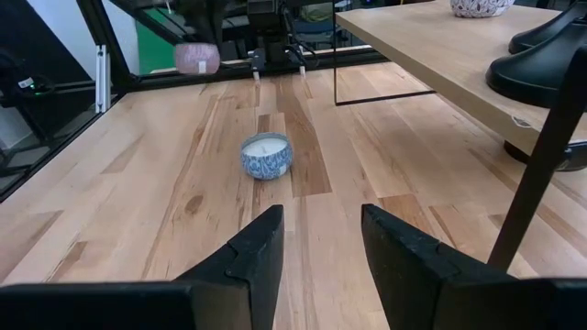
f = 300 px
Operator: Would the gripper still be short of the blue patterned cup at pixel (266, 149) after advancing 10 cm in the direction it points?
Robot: yes
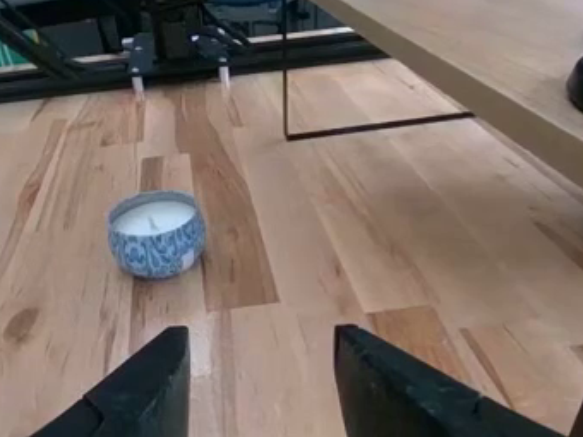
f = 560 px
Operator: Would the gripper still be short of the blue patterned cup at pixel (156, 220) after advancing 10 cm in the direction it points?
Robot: yes
